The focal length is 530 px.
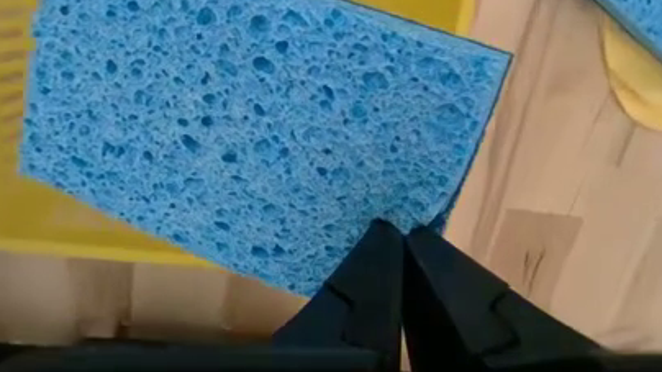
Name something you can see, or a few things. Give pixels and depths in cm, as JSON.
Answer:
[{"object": "light-blue rectangular foam sponge", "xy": [243, 108], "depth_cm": 10.9}, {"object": "small yellow slotted plastic tray", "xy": [7, 223], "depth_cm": 18.2}]

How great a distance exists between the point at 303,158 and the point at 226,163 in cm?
1.8

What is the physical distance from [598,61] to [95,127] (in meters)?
0.219

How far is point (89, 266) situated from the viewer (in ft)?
0.835

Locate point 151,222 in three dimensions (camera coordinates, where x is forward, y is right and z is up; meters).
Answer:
(0.124, -0.041, -0.008)

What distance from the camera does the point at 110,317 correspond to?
0.877 ft

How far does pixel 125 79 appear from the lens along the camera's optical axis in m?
0.115

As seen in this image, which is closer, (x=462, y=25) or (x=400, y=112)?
(x=400, y=112)

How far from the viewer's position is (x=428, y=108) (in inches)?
3.85

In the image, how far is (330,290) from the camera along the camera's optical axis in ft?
0.247

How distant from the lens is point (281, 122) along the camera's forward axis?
107mm

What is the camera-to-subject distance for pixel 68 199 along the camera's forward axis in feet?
0.654

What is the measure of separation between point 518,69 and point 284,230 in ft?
0.555

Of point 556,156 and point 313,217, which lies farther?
point 556,156

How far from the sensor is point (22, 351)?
0.864 ft

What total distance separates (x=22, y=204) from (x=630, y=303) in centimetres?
30.8

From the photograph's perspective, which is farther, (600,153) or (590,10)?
(600,153)

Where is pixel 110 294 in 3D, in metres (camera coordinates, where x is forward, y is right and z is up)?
(0.262, -0.105, -0.051)
